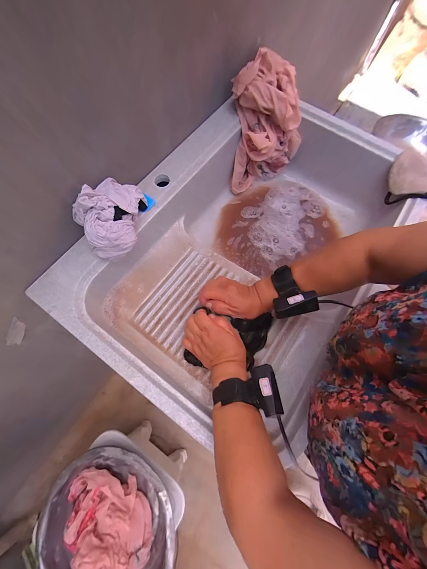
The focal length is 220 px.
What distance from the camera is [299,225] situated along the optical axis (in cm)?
70.5

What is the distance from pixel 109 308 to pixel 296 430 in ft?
1.418

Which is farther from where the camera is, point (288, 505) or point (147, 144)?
point (147, 144)

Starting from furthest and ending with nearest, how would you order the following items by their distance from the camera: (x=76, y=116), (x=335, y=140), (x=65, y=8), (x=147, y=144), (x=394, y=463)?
(x=335, y=140)
(x=147, y=144)
(x=76, y=116)
(x=65, y=8)
(x=394, y=463)

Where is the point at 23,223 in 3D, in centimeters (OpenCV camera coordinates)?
(-29.6, -9.6, 34.9)

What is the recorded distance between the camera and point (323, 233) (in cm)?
69.5

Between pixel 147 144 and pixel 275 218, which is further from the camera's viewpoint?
pixel 275 218

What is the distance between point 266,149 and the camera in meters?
0.586

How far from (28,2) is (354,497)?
57.7 centimetres

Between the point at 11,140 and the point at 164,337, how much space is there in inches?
14.97

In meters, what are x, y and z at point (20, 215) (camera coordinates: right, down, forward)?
(-0.293, -0.104, 0.339)

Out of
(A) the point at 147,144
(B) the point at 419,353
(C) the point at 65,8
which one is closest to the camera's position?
(B) the point at 419,353

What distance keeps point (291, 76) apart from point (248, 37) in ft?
0.564

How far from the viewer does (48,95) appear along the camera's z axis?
0.288 meters

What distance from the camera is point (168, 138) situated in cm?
51.0

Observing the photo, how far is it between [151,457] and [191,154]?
1.045 metres

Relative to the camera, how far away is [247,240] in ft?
2.227

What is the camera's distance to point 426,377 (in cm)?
18.8

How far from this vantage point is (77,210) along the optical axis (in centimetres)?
39.7

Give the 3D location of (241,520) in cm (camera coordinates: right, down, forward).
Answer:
(2.6, 22.4, 21.1)

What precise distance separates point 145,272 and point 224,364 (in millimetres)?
293

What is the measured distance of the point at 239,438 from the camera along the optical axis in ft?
0.892

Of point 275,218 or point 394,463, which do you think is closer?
point 394,463
